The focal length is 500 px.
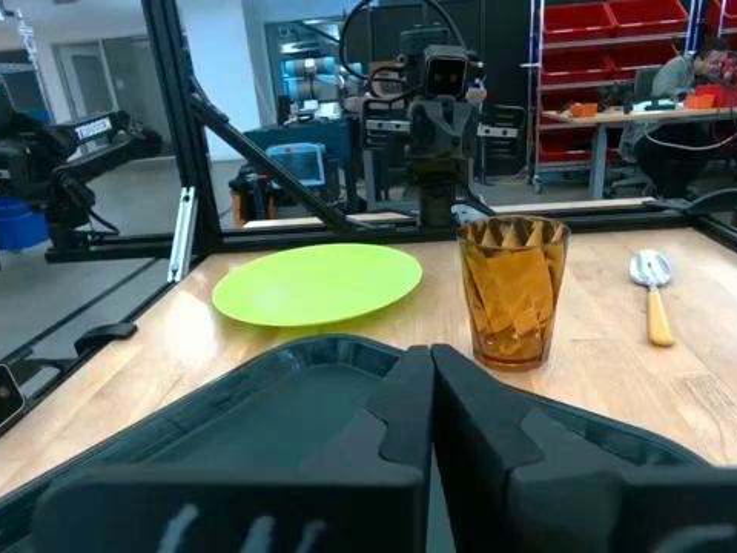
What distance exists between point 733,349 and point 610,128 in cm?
343.6

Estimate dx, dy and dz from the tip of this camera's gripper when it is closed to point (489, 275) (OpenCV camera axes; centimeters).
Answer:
(7.8, -2.0, 26.0)

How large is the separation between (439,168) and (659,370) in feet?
1.347

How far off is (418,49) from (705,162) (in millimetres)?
3193

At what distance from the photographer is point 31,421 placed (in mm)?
396

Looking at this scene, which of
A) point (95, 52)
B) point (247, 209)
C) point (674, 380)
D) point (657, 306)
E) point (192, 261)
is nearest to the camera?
point (674, 380)

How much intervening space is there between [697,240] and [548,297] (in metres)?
0.386

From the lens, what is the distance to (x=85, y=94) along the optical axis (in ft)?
14.297

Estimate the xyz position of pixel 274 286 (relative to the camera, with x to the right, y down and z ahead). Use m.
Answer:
(-0.116, 0.012, 0.613)

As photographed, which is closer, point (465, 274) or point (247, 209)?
point (465, 274)

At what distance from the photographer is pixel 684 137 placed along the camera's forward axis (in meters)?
3.004

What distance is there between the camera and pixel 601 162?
10.481 feet

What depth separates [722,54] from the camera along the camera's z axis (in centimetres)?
277.0

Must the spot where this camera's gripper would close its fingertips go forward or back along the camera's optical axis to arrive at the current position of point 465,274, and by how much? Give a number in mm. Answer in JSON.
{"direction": "forward", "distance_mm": 283}

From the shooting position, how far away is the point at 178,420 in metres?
0.360

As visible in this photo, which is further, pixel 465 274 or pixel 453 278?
pixel 453 278

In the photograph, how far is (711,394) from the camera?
0.343 metres

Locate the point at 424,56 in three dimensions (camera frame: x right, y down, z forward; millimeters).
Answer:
(63, -245, 550)

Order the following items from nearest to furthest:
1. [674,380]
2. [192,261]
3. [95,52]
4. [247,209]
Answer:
1. [674,380]
2. [192,261]
3. [247,209]
4. [95,52]

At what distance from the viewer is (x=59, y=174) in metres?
0.728

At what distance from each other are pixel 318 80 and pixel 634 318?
2.624 metres

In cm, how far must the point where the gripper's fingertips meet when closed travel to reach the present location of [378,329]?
38.2

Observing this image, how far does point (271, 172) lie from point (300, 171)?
205.0 centimetres

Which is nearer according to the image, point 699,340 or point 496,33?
point 699,340

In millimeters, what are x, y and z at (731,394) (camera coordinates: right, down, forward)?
(256, 83, 340)

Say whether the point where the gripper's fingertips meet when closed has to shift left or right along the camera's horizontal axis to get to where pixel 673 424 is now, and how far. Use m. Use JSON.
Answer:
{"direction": "right", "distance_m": 0.188}

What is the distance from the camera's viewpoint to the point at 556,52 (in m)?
3.741
